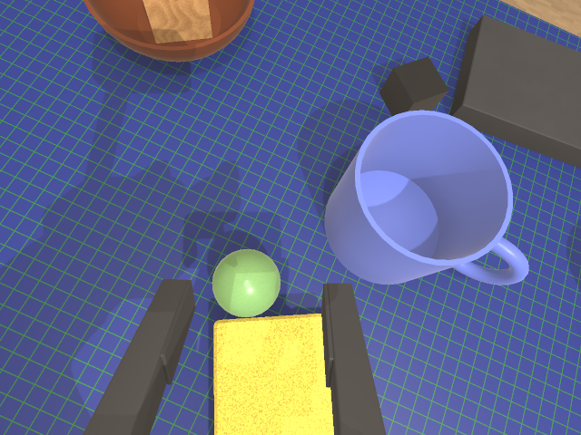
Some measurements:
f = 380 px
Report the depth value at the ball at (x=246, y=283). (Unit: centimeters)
The depth is 22.4 centimeters.
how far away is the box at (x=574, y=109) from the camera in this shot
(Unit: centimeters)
I'd estimate 31.1 centimeters.
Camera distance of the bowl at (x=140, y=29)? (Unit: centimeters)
It's 30.9 centimeters away.
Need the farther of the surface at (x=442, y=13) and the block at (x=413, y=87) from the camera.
That's the surface at (x=442, y=13).
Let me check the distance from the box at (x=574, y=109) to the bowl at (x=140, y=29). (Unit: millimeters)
Looks like 359 millimeters.
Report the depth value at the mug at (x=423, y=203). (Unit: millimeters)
Somewhere near 294 millimeters.
